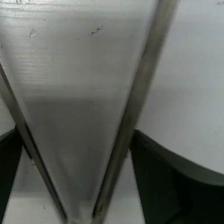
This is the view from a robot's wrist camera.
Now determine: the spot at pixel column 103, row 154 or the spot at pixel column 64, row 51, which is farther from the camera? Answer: the spot at pixel column 103, row 154
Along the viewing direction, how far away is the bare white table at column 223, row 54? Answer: 0.154 m
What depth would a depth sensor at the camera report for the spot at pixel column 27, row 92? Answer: 0.134 m
